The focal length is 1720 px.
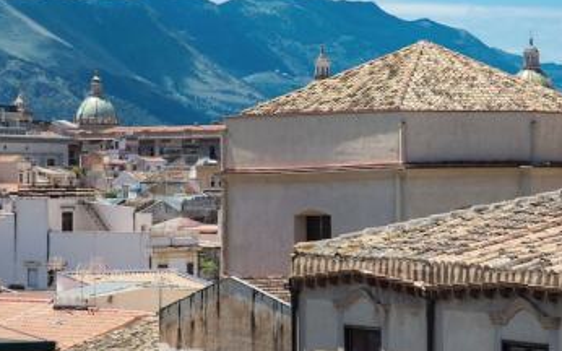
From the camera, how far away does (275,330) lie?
922 inches

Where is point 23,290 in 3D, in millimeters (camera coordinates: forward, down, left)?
(54794, 3637, 8174)

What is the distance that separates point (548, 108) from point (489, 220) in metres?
6.70

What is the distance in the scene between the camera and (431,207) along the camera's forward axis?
2533 cm

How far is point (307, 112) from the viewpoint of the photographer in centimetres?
2613

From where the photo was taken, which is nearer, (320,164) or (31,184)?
(320,164)

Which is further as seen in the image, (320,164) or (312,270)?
(320,164)

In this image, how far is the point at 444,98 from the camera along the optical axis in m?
26.3

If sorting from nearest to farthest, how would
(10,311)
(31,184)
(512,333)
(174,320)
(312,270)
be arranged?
1. (512,333)
2. (312,270)
3. (174,320)
4. (10,311)
5. (31,184)

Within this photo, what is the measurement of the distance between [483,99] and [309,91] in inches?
117

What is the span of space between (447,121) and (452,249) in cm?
694

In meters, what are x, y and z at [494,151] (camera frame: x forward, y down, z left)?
(25.79, -0.35, -3.20)

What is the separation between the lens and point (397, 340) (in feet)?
62.2

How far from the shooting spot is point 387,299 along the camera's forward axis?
19.1 metres

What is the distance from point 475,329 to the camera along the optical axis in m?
17.6

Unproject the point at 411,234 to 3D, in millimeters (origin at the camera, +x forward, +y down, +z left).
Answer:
(20334, 701, -1546)

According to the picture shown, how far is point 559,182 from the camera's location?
2595cm

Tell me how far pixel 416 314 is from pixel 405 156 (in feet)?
22.5

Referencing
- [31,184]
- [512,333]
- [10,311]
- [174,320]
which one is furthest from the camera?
[31,184]

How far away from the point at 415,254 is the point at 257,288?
16.4 ft

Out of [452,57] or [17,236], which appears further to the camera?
[17,236]

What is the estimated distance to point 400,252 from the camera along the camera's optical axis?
63.1 feet

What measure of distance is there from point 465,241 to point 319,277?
6.19 ft
